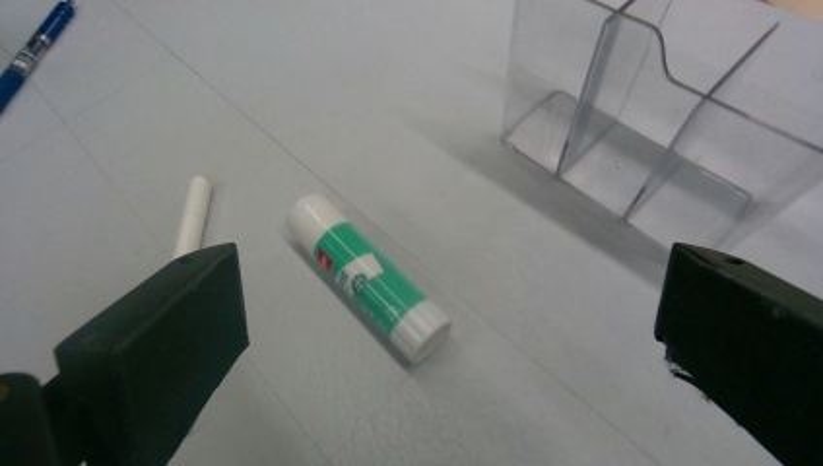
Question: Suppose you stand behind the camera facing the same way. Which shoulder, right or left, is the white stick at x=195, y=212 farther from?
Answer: right

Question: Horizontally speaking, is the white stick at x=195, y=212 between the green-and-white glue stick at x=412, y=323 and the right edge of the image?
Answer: no

